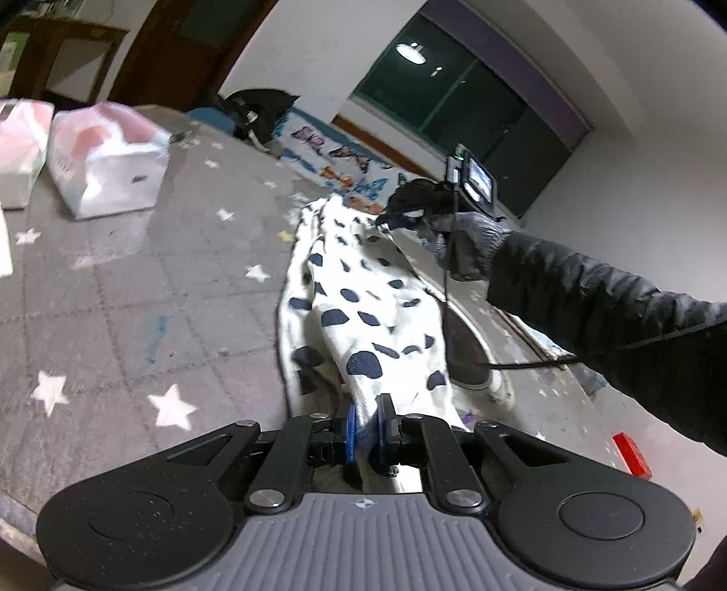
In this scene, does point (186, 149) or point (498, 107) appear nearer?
point (186, 149)

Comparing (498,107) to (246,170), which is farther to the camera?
(498,107)

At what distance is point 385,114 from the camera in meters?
2.390

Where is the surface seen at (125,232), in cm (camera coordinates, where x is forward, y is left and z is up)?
(21.2, 19.1, 6.9)

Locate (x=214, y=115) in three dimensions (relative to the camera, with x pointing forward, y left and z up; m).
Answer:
(1.198, 0.678, 0.915)

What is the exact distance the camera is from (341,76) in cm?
175.6

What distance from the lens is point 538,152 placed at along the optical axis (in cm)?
273.1

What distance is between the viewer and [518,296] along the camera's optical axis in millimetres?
371

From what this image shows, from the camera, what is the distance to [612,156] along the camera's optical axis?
2.199 m

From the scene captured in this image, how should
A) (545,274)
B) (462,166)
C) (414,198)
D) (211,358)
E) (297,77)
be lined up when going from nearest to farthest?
1. (211,358)
2. (545,274)
3. (462,166)
4. (414,198)
5. (297,77)

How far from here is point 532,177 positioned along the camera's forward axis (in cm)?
288.7

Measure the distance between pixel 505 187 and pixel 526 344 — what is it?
2825 mm

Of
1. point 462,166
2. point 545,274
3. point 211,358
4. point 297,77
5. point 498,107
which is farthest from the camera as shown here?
point 498,107

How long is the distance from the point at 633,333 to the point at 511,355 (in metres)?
0.290

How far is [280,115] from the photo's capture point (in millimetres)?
1694

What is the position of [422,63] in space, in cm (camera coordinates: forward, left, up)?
(224.2, -47.7, 217.7)

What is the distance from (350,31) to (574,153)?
2508mm

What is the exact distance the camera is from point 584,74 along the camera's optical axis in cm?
178.4

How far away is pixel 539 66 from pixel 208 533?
3574 millimetres

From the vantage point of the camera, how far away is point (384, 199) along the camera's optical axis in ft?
6.580

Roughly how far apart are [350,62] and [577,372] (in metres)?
2.403

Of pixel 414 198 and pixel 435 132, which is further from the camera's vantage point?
pixel 435 132

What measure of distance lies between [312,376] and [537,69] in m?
3.475
